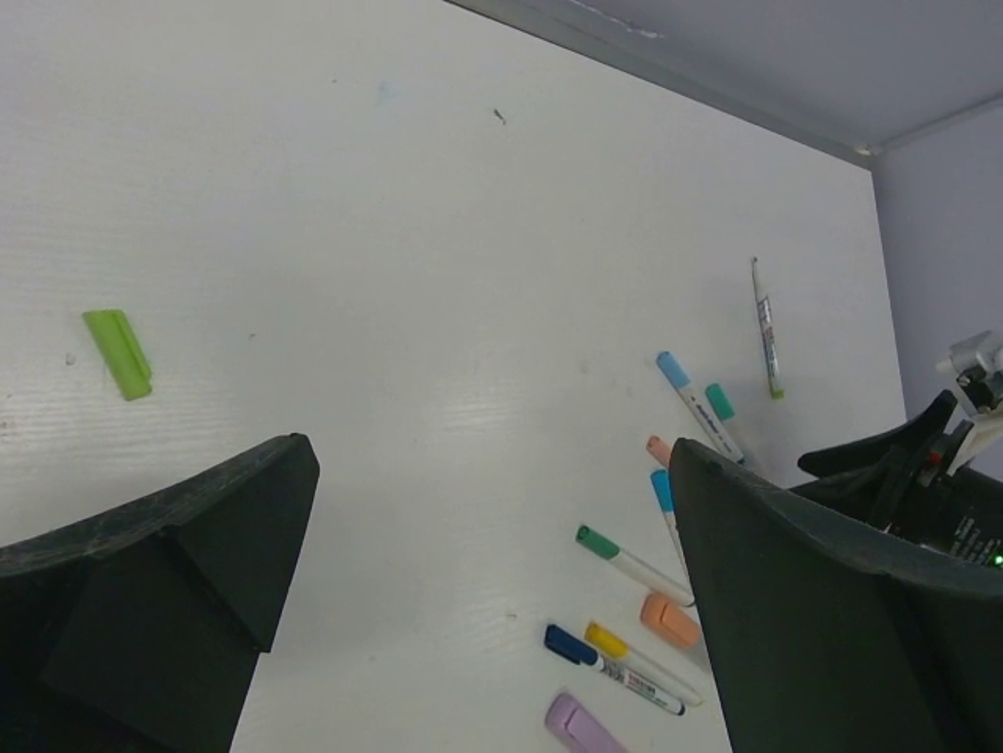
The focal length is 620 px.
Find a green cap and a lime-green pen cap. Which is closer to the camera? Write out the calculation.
Green cap: at (590, 540), depth: about 40.6 cm
Lime-green pen cap: at (110, 328), depth: about 26.2 cm
Compare the depths: 26.2 < 40.6
Closer: lime-green pen cap
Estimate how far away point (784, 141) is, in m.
0.63
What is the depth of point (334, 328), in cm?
32.8
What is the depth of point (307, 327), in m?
0.32
